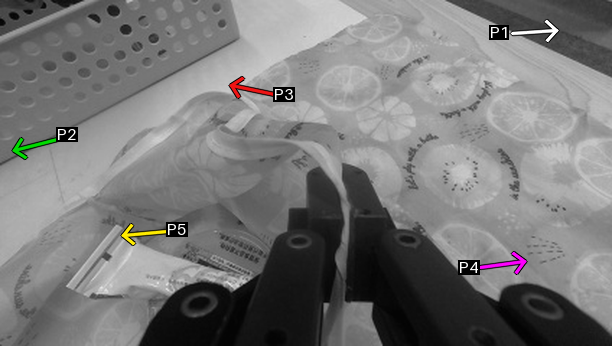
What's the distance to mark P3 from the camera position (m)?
Around 0.272m
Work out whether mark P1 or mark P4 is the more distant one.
Mark P1
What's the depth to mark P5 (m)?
Around 0.163m
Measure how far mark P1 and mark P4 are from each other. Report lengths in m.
Around 1.385m
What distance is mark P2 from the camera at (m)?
Around 0.249m
